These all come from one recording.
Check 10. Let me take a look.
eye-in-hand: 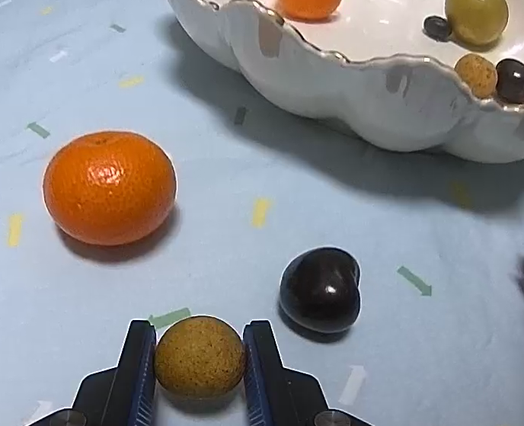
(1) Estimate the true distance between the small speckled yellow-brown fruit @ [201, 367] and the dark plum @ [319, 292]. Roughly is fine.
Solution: 47 mm.
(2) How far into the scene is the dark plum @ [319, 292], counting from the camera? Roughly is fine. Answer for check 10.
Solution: 139 mm.
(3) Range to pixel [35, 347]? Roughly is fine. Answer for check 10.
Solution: 133 mm.
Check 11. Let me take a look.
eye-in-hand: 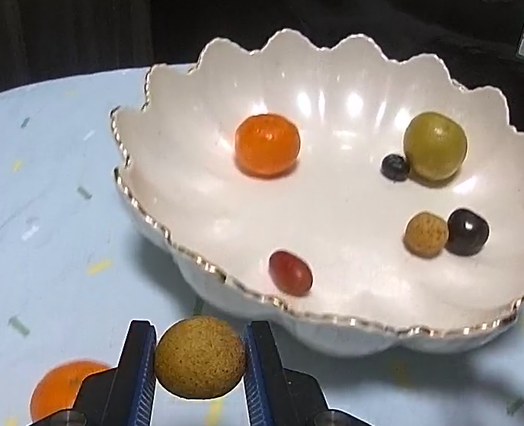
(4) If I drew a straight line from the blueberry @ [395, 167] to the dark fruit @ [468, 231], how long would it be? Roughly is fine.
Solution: 77 mm.
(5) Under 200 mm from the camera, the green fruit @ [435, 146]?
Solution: No.
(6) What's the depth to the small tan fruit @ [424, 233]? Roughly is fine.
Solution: 268 mm.
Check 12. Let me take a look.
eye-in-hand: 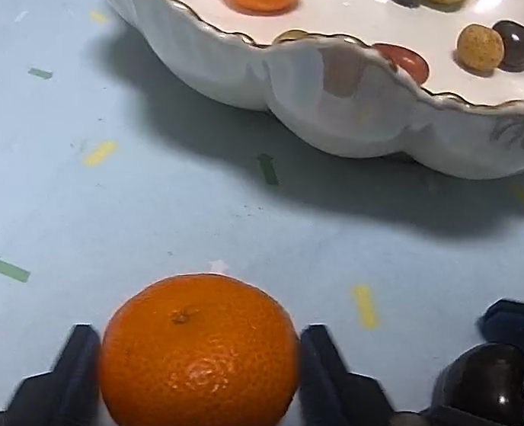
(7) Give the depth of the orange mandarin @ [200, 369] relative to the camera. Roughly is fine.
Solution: 89 mm.
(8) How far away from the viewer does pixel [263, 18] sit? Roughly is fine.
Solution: 235 mm.
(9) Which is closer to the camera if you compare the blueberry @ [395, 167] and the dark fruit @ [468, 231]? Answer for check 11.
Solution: The dark fruit.
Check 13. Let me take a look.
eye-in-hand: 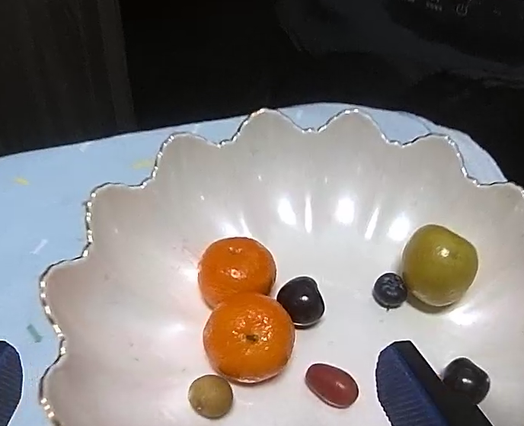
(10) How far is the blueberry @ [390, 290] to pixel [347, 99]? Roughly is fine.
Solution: 311 mm.
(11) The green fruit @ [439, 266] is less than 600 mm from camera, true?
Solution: Yes.
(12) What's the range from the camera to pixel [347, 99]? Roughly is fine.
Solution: 529 mm.
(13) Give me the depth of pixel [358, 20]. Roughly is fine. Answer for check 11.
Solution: 550 mm.
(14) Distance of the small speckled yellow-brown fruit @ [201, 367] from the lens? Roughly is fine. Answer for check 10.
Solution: 106 mm.
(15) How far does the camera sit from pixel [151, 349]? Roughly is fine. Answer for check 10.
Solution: 111 mm.
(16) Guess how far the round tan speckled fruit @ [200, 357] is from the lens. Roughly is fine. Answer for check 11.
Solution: 107 mm.
